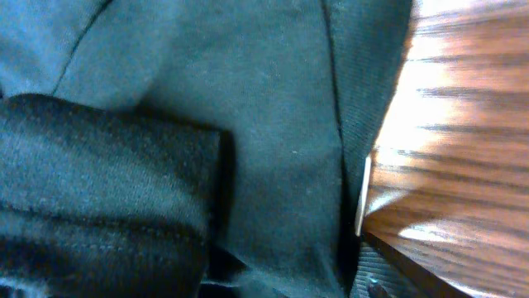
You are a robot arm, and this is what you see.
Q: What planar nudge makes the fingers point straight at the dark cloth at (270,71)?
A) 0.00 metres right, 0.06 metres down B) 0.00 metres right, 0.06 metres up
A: B
